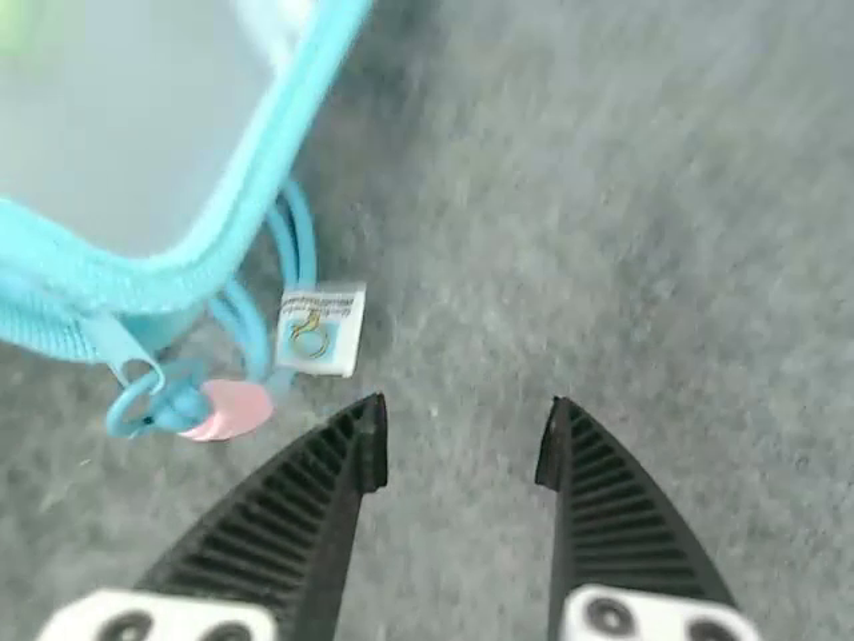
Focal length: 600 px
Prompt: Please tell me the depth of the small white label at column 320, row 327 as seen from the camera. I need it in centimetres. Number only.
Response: 21.5

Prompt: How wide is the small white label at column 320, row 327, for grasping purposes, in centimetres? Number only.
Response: 2.9

